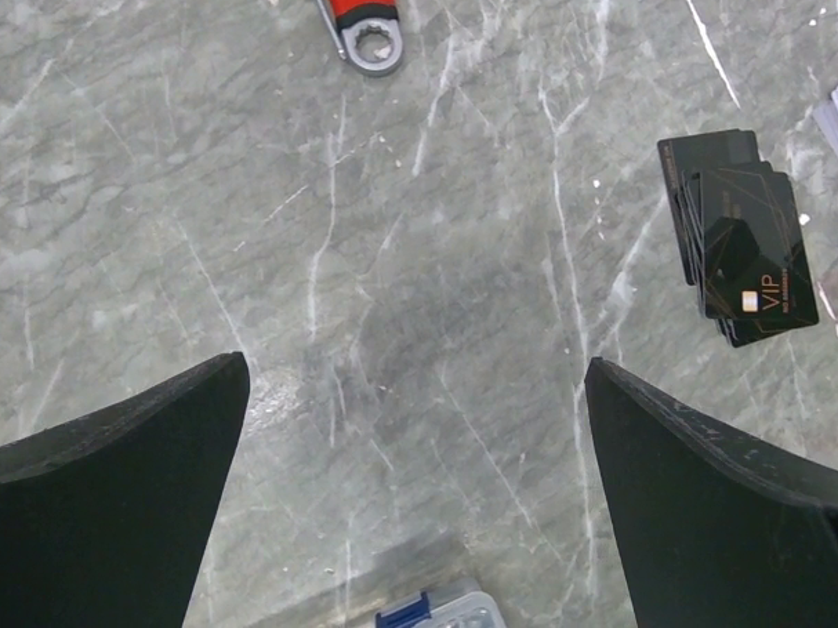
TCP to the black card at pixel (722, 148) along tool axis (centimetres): 20.7
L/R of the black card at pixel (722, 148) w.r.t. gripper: right
